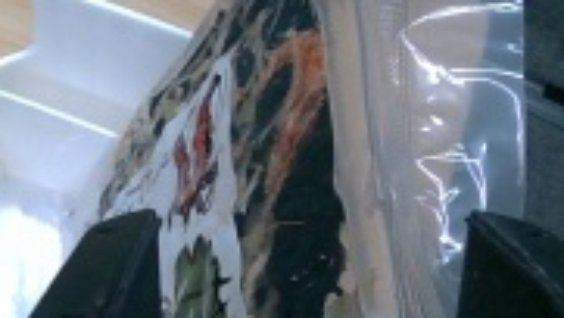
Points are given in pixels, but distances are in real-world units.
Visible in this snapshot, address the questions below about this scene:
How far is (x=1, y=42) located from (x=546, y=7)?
1258 mm

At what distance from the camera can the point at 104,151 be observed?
0.28m

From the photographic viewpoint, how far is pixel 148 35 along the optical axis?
0.27 m

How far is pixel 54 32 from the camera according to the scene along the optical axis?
28.3cm

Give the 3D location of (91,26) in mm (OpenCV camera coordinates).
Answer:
(-77, -53, 277)

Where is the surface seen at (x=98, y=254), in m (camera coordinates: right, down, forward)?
(-0.024, 0.013, 0.088)

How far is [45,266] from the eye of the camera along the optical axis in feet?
0.98

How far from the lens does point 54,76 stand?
0.30m

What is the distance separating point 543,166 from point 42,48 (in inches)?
40.41

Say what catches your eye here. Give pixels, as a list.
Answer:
- upright bag (291, 207)

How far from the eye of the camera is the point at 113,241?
93mm

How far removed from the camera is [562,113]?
1.23 metres

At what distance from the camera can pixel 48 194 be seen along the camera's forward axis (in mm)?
314
